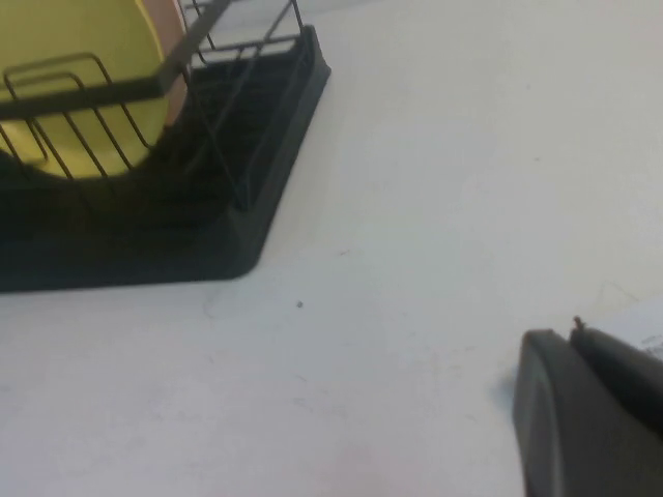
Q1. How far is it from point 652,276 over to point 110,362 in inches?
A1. 11.3 inches

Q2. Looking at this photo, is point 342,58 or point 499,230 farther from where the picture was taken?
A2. point 342,58

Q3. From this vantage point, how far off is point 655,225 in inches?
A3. 13.1 inches

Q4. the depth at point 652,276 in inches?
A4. 12.0 inches

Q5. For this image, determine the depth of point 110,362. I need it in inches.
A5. 14.0 inches

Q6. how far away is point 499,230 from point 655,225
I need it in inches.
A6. 3.1 inches

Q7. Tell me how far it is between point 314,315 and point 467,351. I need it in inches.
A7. 3.4 inches

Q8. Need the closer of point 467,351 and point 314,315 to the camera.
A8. point 467,351

